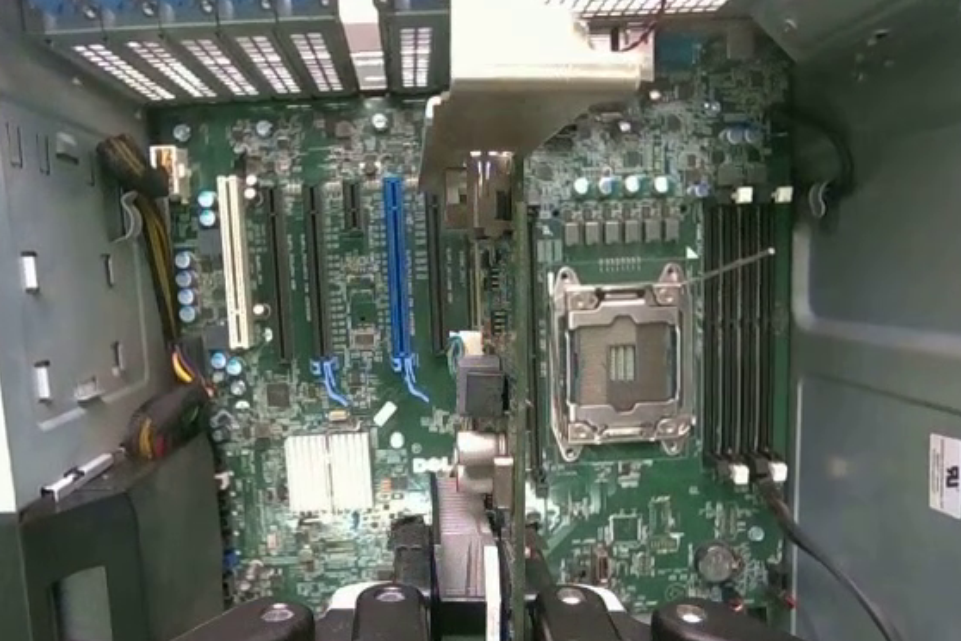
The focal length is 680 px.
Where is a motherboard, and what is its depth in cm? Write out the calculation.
Location: (350, 314)
Edges: (195, 344), (788, 317)
Span in the image = √((788 − 195)² + (344 − 317)²) = 594 px
Real span ≈ 31.2 cm
Depth = focal length × real span ÷ span in the image = 680 × 31.2 ÷ 594 = 35.7 cm
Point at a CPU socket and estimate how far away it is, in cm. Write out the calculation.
Location: (622, 338)
Edges: (619, 285), (624, 441)
Span in the image = √((624 − 619)² + (441 − 285)²) = 156 px
Real span ≈ 8.3 cm
Depth = focal length × real span ÷ span in the image = 680 × 8.3 ÷ 156 = 36.2 cm
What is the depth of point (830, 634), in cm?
33.7
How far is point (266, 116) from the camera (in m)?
0.342
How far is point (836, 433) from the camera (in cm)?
32.9
